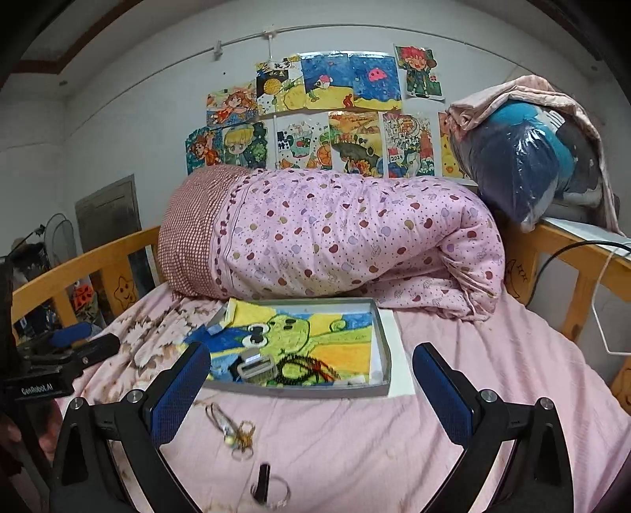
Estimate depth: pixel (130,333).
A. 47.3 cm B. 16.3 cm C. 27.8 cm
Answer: A
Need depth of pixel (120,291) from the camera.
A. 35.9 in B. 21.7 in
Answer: B
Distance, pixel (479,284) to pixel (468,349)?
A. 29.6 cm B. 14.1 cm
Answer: B
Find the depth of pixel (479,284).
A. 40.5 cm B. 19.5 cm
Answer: A
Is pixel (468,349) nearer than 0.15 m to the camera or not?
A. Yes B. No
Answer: B
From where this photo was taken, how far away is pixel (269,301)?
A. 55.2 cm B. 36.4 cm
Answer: A
